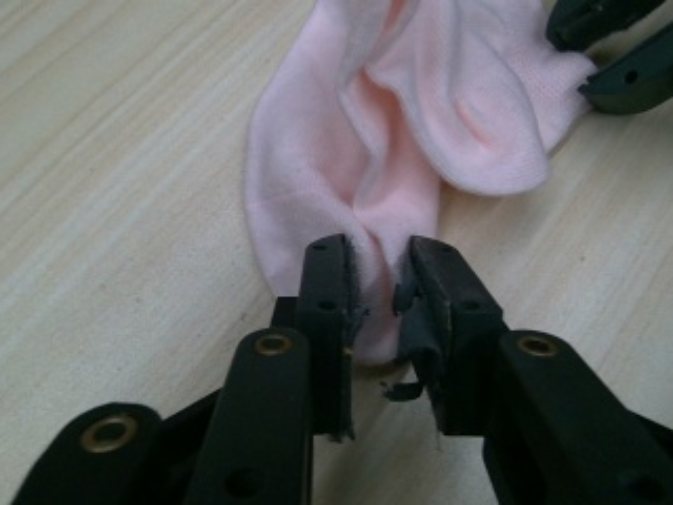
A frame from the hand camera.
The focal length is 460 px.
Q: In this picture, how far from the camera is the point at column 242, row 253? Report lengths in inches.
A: 4.6in
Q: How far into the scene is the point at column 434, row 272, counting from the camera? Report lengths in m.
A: 0.083m
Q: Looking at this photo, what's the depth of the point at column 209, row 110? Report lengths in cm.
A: 13.2cm
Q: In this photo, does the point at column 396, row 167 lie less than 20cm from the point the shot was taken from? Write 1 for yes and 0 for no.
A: 1
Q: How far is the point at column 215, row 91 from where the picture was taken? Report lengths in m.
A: 0.134m
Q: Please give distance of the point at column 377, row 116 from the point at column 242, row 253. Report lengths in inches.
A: 1.9in
